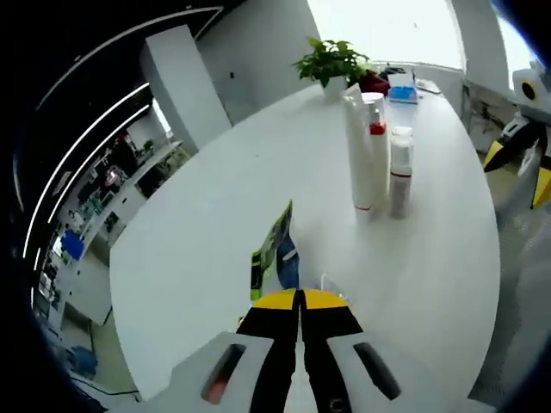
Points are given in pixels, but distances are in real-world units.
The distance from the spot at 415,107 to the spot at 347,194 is 58.5 cm.
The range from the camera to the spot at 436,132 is 36.7 cm.
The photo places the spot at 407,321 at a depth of 14.7 cm.
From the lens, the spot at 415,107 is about 51.7 cm away.
